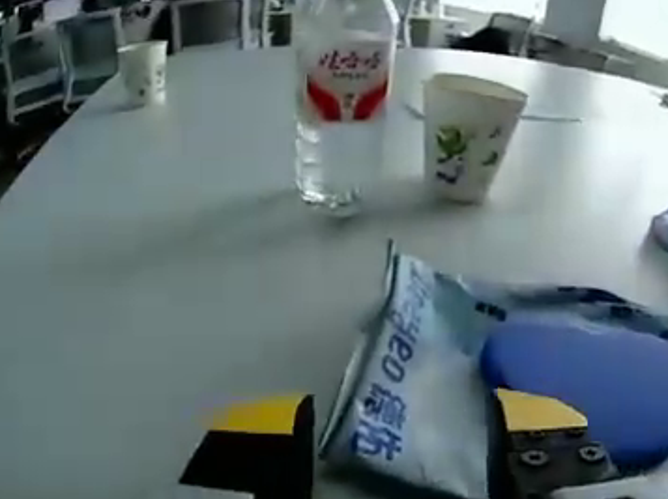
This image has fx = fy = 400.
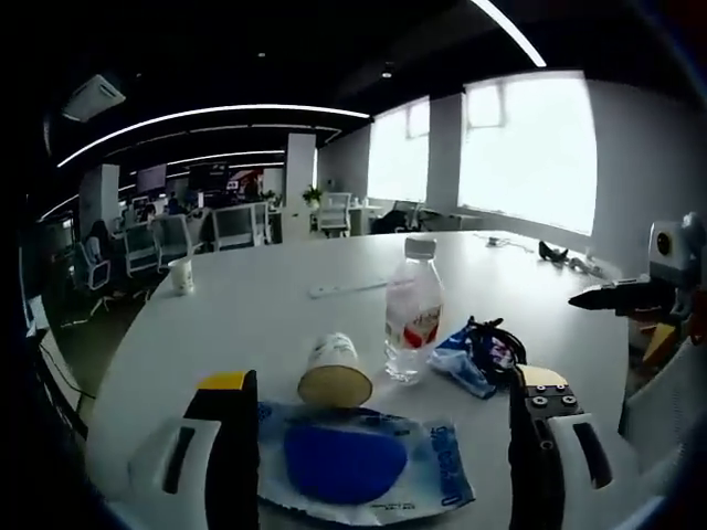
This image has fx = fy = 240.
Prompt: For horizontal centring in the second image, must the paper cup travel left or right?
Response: right

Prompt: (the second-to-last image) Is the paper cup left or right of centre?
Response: right

